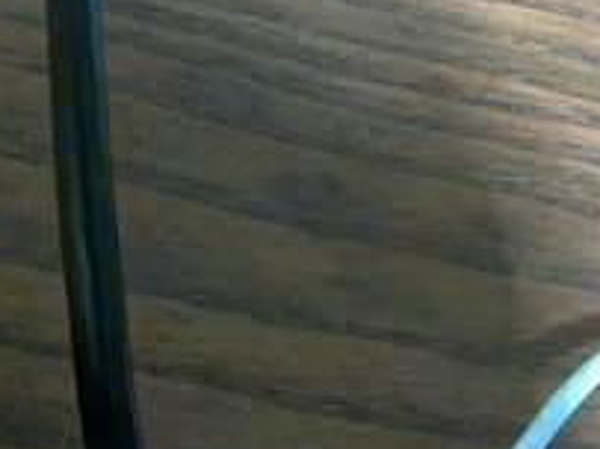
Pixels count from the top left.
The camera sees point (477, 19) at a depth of 15 cm.
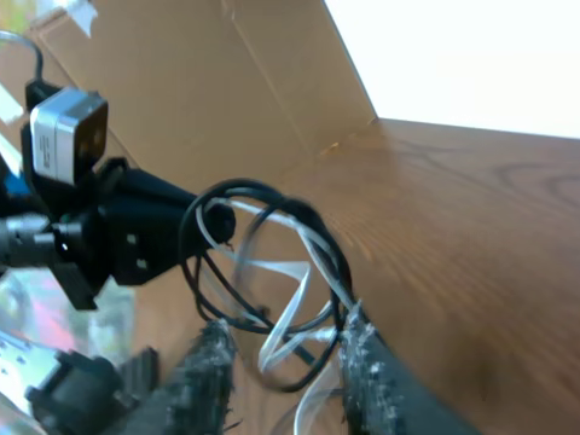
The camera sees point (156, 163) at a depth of 96 cm.
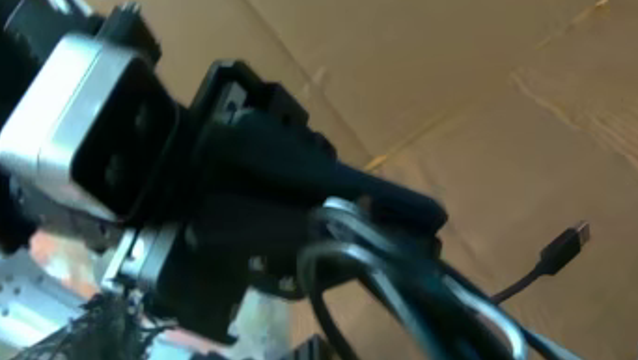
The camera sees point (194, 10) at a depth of 93 cm.
